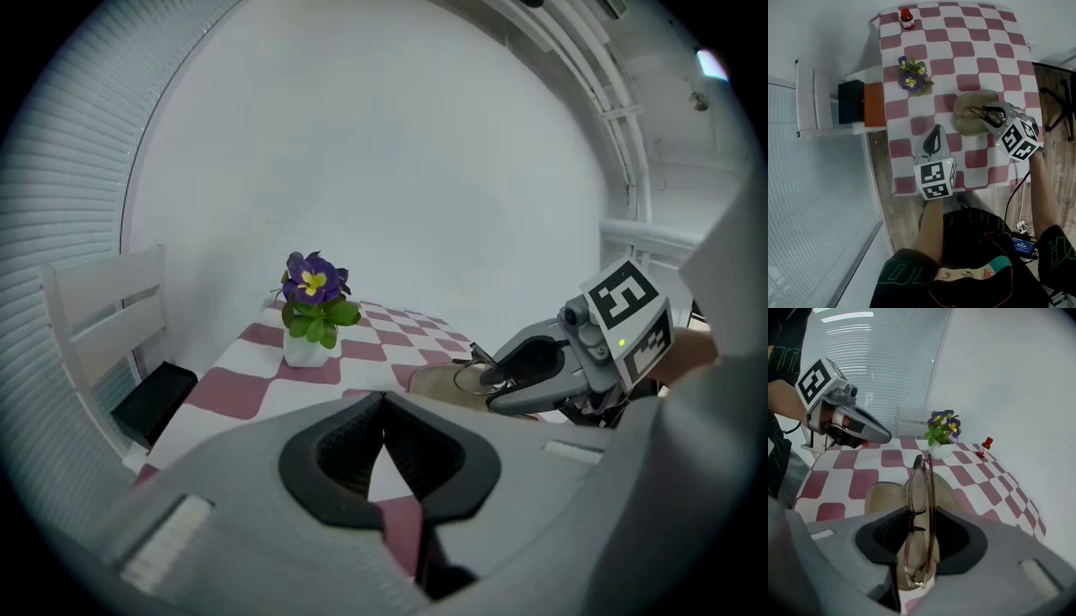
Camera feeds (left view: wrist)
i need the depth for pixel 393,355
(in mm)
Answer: 345 mm
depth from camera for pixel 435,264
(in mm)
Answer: 700 mm
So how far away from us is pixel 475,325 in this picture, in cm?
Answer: 86.6 cm
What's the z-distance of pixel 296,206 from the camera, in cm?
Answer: 51.6 cm
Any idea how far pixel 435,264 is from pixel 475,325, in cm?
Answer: 40.8 cm
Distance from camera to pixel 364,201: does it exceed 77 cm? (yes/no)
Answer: no
